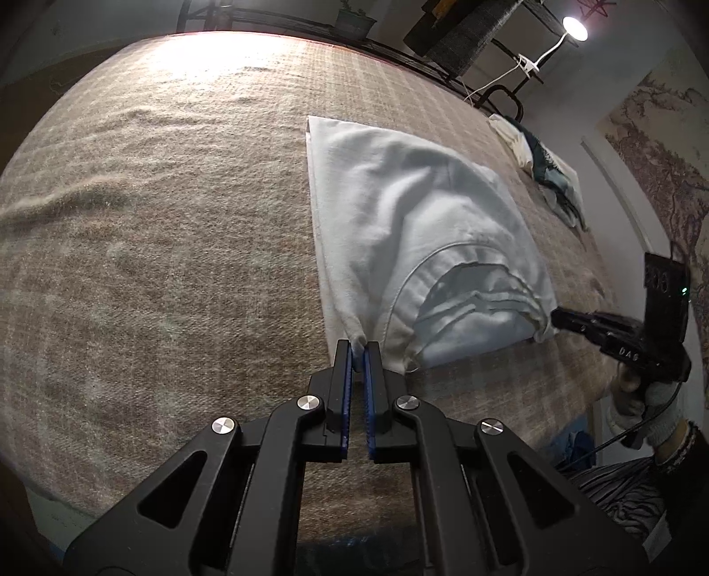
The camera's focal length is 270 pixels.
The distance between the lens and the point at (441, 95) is 428 millimeters.
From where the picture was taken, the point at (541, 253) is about 294 millimeters away.
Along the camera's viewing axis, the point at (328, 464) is 110 millimeters out.
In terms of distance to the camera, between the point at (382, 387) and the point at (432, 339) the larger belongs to the point at (432, 339).
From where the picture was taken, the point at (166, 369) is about 100 millimeters away.
